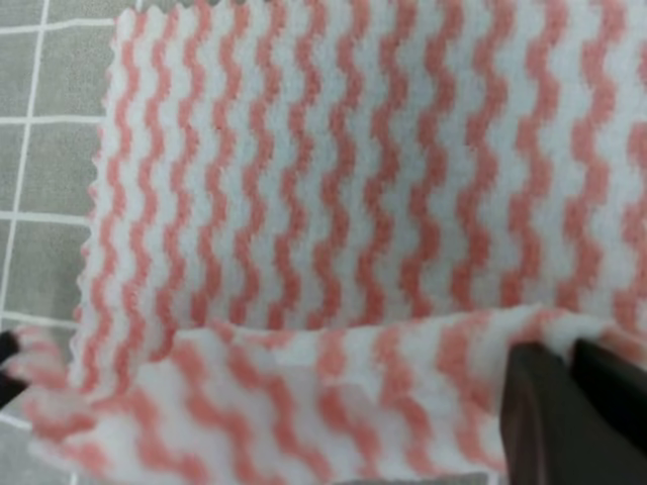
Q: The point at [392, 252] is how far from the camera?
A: 0.180 metres.
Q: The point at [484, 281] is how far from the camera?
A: 0.170 metres.
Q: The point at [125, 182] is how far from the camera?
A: 0.218 metres.
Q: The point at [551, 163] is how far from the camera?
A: 0.166 metres.
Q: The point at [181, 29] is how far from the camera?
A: 0.216 metres.
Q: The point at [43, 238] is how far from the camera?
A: 0.231 metres.
